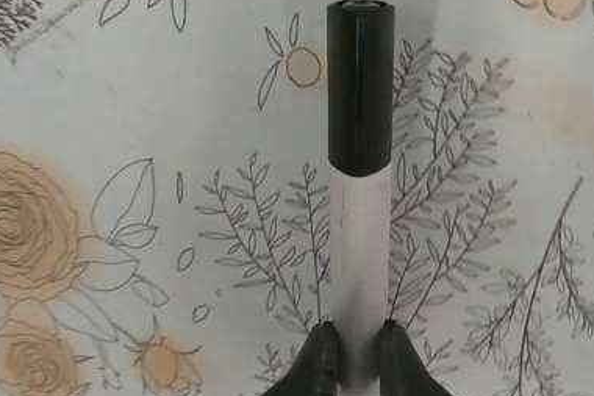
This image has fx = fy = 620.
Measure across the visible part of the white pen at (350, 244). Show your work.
Actual size ≈ 1.3 cm
Opposite edges: (330, 244), (388, 244)
Size in pixels = 388 − 330 = 58 px
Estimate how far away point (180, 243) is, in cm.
15.6
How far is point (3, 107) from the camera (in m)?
0.147
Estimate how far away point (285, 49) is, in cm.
13.7
